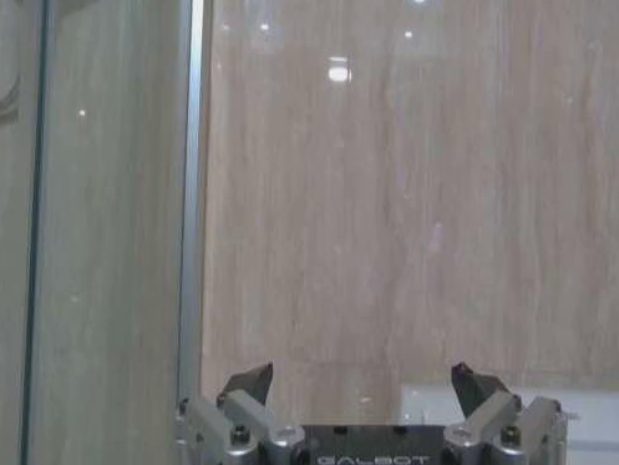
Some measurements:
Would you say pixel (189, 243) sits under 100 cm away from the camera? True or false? True
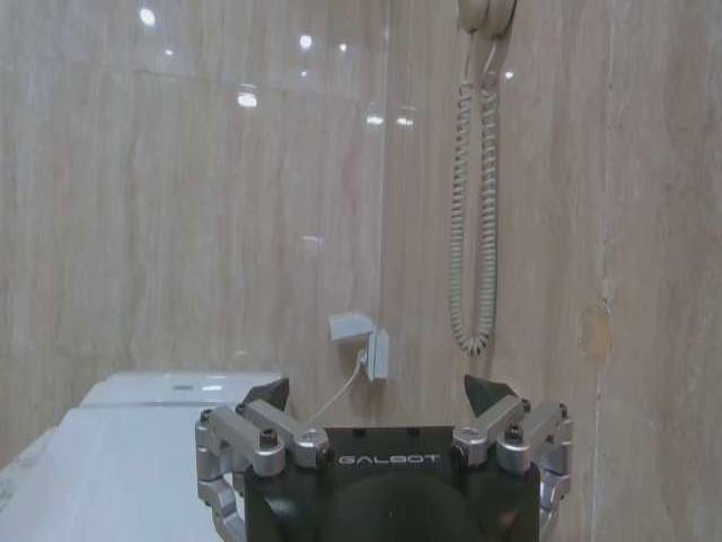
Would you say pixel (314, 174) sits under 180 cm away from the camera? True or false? True
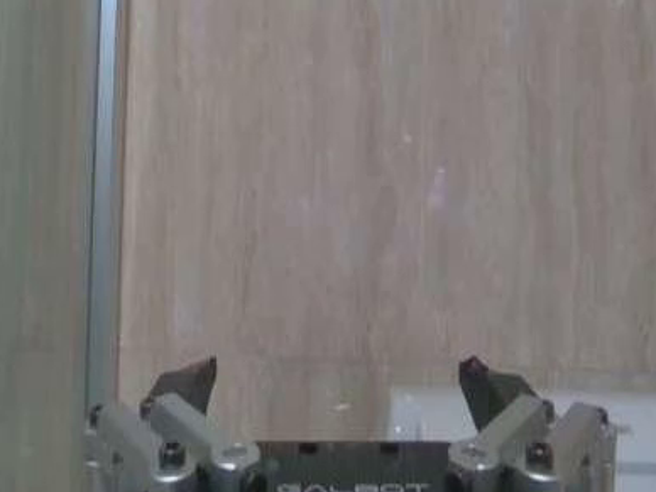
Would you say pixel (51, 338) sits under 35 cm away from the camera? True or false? False
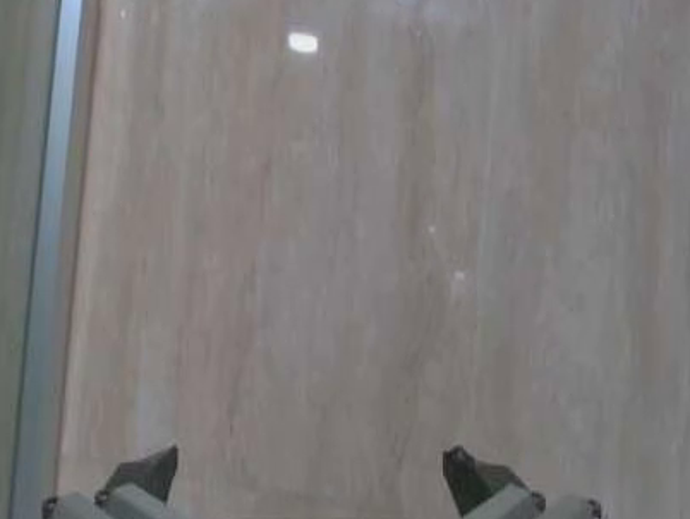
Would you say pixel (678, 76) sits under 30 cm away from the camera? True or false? False
